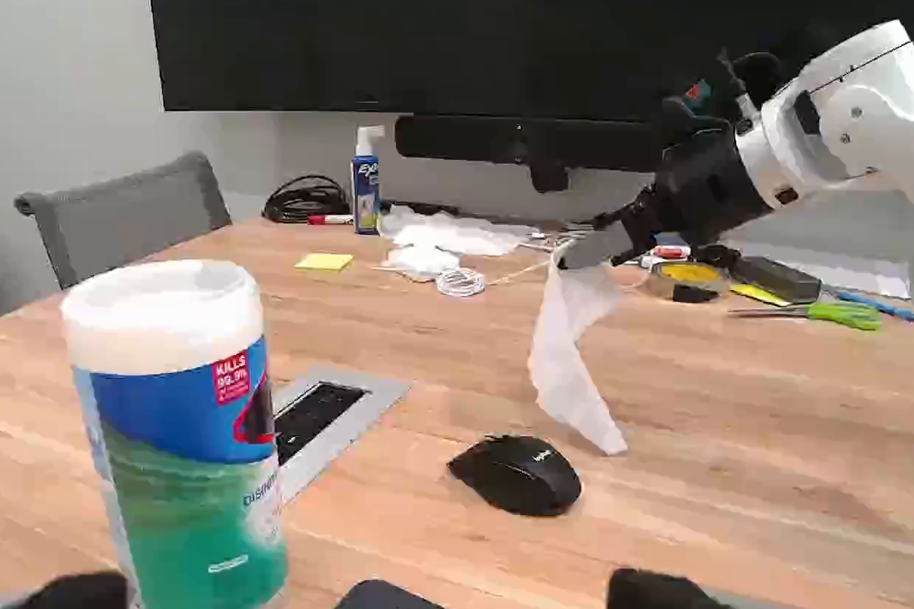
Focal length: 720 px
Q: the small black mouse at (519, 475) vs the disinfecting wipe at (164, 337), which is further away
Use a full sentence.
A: Seen from the camera, of the small black mouse at (519, 475) and the disinfecting wipe at (164, 337) the further one is the small black mouse.
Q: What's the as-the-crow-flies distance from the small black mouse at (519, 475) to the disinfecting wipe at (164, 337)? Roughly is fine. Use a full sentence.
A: The vector from the small black mouse at (519, 475) to the disinfecting wipe at (164, 337) has a length of 12 inches.
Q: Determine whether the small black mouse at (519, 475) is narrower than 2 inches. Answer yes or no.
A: no
